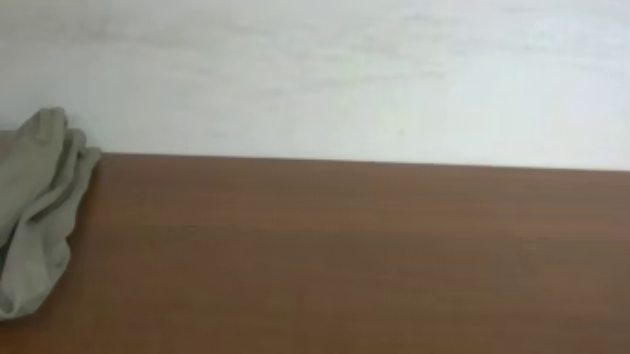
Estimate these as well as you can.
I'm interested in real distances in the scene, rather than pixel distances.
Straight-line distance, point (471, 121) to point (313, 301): 30.7 cm.
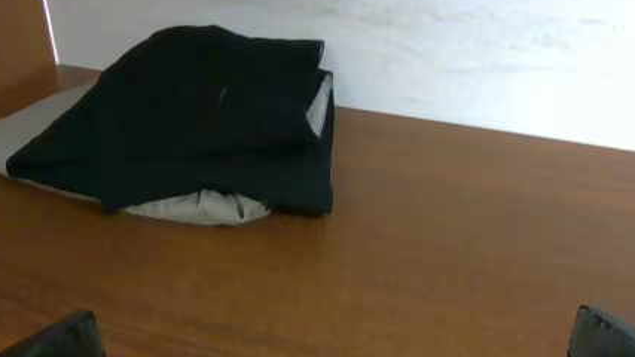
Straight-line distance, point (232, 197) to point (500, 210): 24.8 cm.
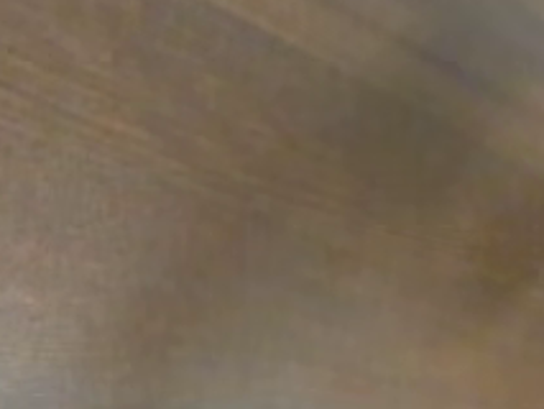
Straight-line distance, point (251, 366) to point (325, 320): 6.4 cm.
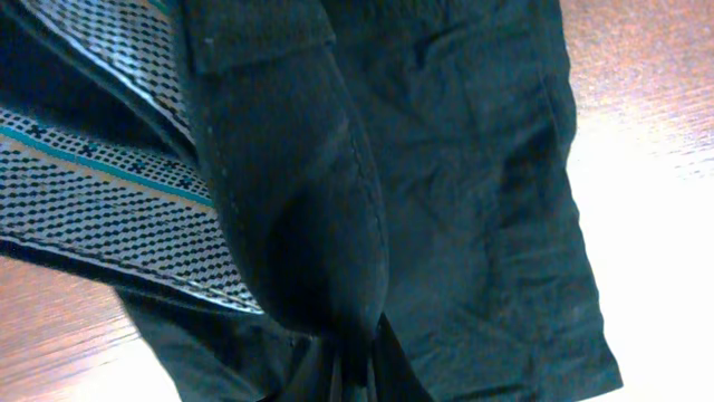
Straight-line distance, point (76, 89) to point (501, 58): 24.9 cm.
